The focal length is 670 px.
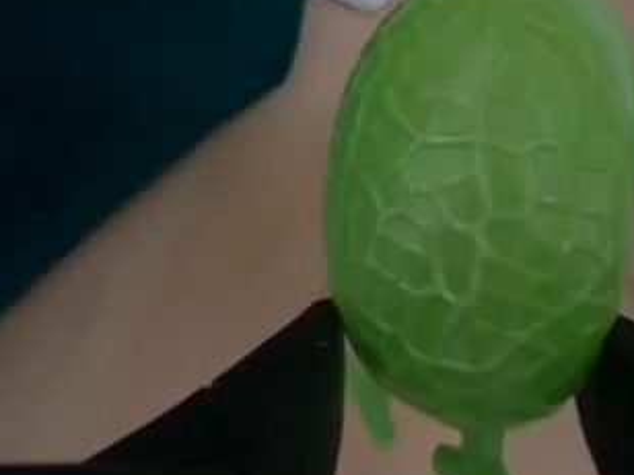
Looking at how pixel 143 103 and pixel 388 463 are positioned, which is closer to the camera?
pixel 143 103

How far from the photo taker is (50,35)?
152mm

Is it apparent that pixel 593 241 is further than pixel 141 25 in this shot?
No

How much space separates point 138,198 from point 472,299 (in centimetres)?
10.9

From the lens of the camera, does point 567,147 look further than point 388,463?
No

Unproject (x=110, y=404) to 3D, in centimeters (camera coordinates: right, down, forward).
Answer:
(-5.0, 4.1, 17.3)

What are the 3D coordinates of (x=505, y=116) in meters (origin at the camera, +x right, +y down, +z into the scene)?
(0.023, -0.015, 0.079)

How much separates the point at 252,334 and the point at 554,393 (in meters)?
0.101

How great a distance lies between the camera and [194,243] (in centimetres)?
17.2

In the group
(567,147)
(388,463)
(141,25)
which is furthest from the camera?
(388,463)

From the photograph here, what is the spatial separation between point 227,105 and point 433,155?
95mm

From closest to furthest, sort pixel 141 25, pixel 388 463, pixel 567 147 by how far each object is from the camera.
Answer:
pixel 567 147
pixel 141 25
pixel 388 463

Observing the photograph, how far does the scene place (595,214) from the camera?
0.080m

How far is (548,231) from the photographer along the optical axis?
0.080 m

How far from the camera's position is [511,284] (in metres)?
0.081

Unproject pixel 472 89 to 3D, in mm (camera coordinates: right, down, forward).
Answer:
(19, -18, 80)

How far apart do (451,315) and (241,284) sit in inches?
3.84

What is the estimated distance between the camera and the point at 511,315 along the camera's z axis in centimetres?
8.2

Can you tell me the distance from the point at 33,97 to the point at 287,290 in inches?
2.91

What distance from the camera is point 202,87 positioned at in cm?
16.3

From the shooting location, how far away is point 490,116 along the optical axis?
7.9cm

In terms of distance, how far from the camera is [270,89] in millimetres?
171
